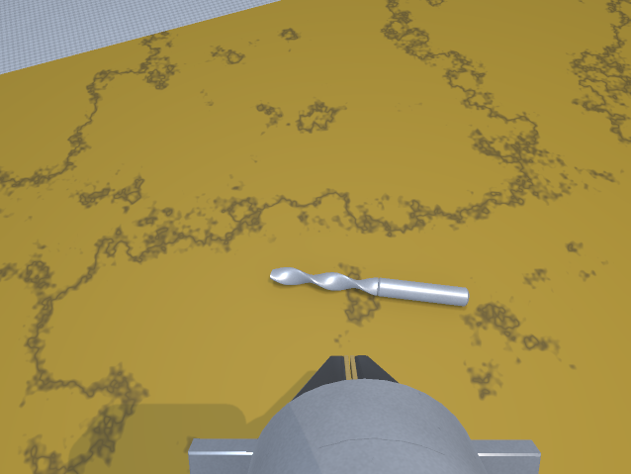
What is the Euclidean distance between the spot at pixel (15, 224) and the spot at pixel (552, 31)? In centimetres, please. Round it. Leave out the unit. 44
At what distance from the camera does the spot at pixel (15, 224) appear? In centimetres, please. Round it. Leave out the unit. 26
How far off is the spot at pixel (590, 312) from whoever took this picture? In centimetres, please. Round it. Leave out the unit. 23
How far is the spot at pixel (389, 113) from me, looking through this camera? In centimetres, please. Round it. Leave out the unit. 30
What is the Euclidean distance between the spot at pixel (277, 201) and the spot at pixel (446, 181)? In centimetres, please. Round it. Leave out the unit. 12
